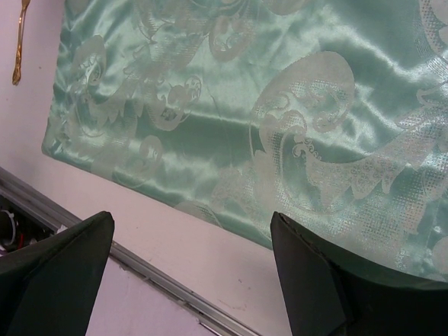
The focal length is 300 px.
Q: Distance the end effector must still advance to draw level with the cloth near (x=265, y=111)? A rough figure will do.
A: 17 cm.
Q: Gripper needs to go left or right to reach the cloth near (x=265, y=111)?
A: Right.
